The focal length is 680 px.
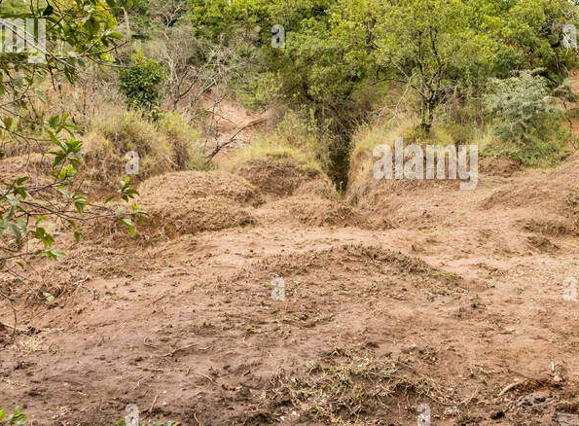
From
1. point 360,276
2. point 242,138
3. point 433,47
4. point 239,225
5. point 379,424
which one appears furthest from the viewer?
point 242,138

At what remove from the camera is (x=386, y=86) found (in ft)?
58.0

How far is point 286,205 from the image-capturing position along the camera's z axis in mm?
11594

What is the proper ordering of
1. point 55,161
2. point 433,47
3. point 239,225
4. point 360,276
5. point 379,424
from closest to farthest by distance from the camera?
1. point 55,161
2. point 379,424
3. point 360,276
4. point 239,225
5. point 433,47

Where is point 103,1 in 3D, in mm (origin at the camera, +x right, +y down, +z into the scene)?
(-769, -907, 3113)

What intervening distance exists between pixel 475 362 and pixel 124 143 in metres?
9.54

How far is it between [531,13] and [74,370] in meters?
15.6

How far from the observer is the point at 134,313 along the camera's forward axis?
6.59 meters

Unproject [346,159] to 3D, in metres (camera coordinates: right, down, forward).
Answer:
(1.50, -1.35, 17.29)

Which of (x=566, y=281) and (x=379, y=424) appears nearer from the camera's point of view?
(x=379, y=424)

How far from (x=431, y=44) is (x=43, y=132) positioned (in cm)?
1174

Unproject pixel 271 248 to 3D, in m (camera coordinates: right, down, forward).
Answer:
(-0.20, 0.45, 8.77)

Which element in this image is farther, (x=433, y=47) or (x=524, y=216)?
(x=433, y=47)

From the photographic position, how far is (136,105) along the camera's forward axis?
16315 mm

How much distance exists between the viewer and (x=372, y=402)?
15.8 ft

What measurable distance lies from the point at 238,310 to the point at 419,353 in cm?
182

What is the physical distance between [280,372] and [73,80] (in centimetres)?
294

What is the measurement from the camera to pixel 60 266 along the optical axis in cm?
849

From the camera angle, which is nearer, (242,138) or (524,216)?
(524,216)

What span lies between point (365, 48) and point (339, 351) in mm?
11876

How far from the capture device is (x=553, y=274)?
8072mm

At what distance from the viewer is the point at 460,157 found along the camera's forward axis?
1374 centimetres

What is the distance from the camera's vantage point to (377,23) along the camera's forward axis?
1477cm
